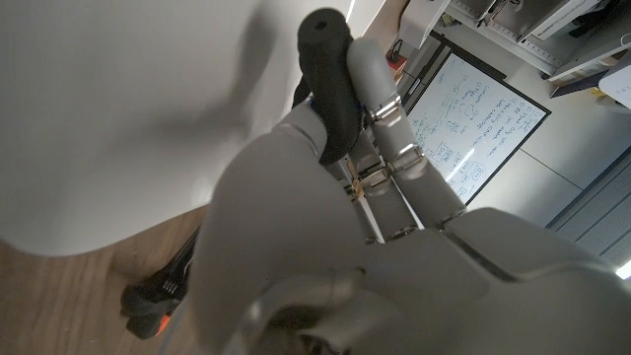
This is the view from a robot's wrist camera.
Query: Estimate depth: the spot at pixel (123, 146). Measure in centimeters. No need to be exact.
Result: 8
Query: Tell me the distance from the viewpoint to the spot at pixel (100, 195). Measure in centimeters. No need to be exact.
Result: 8
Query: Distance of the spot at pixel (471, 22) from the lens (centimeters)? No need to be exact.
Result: 158
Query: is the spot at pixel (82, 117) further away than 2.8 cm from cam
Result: yep
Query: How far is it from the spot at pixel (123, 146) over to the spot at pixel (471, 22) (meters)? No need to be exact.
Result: 2.20
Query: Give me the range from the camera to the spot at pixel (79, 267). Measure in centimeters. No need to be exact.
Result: 12
